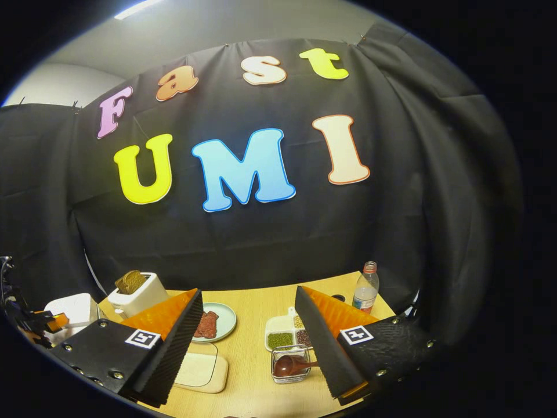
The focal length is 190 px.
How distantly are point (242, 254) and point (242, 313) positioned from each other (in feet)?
0.80

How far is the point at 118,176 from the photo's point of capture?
0.57 meters

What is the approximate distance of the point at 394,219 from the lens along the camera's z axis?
0.62m

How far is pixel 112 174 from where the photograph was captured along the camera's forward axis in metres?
0.57

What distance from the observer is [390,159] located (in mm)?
603

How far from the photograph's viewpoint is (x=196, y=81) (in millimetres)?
553

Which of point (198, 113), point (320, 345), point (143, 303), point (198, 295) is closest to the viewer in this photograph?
point (320, 345)

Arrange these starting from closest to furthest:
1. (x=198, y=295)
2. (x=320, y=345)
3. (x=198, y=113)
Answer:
(x=320, y=345) → (x=198, y=295) → (x=198, y=113)

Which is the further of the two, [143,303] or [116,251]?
[116,251]

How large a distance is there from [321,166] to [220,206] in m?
0.39

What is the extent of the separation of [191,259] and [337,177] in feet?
2.12

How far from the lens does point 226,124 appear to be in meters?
0.59

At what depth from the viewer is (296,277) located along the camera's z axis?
2.222ft

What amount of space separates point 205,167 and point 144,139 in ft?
1.07

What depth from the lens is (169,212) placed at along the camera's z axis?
623 millimetres

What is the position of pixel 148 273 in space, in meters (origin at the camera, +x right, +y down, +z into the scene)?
(-0.431, 0.252, 0.491)

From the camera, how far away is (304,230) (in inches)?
25.69

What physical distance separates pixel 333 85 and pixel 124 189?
3.309 feet

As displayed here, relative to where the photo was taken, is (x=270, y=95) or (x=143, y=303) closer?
(x=143, y=303)

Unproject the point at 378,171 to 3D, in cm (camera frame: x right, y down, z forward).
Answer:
(38.2, -15.8, 62.6)

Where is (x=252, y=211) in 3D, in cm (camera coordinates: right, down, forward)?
(-9.0, 1.0, 63.8)

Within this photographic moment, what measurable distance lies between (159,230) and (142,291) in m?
0.31
